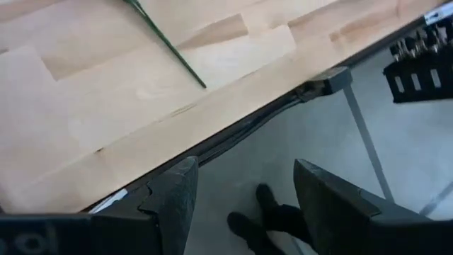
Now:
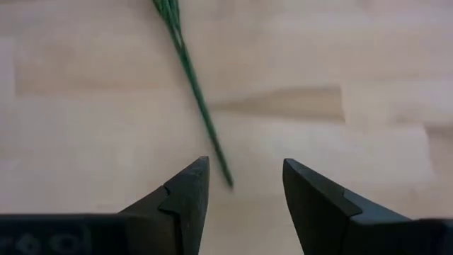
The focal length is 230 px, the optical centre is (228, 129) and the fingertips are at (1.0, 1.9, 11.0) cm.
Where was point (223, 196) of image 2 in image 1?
[202, 95]
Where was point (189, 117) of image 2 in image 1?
[167, 58]
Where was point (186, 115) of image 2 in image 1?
[165, 57]
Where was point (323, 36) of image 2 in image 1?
out of view
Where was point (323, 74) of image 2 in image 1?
[228, 9]
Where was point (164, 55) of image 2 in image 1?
[138, 26]
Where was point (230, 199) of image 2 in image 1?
[206, 95]
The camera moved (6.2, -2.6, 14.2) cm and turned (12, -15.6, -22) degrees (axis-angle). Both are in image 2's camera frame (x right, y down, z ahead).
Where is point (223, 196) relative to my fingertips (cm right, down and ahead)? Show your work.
Same point in image 1: (202, 95)
Lens distortion: small
With the camera's turn undone = (202, 95) rotated by (-12, 15.6, 22) degrees = (269, 147)
Disparity in y = 147 - 196 = -49 px
Pixels from centre = 147 - 129 = 18 px
Depth = (focal length * move down - pixels from centre * move ahead) / disparity = (230 * (-2.6) - 18 * 14.2) / (-49) = (-598 - 255.6) / (-49) = -853.6 / (-49) = 17.4 cm
Right of the camera = (x - centre x) * depth / focal length = (223 - 228) * 17.4 / 230 = -0.4 cm
Down from the camera = (y - centre y) * depth / focal length = (196 - 129) * 17.4 / 230 = 5.1 cm
Offset = (right, down, depth) - fingertips = (-0.4, 5.1, 17.4) - (1.0, 1.9, 11.0) = (-1.4, 3.2, 6.4) cm
Between the fingers? no
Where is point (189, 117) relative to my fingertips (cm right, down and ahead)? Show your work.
Same point in image 1: (167, 58)
Lens distortion: small
With the camera's turn undone = (167, 58) rotated by (-12, 15.6, 22) degrees = (251, 104)
Disparity in x = 251 - 189 = 62 px
Pixels from centre = 251 - 228 = 23 px
Depth = (focal length * move right - pixels from centre * move ahead) / disparity = (230 * 6.2 - 23 * 14.2) / 62 = (1426 - 326.6) / 62 = 1099.4 / 62 = 17.7 cm
Right of the camera = (x - centre x) * depth / focal length = (189 - 228) * 17.7 / 230 = -3.0 cm
Down from the camera = (y - centre y) * depth / focal length = (117 - 129) * 17.7 / 230 = -0.9 cm
Offset = (right, down, depth) - fingertips = (-3.0, -0.9, 17.7) - (1.0, 1.9, 11.0) = (-4.0, -2.8, 6.7) cm
Between the fingers? no
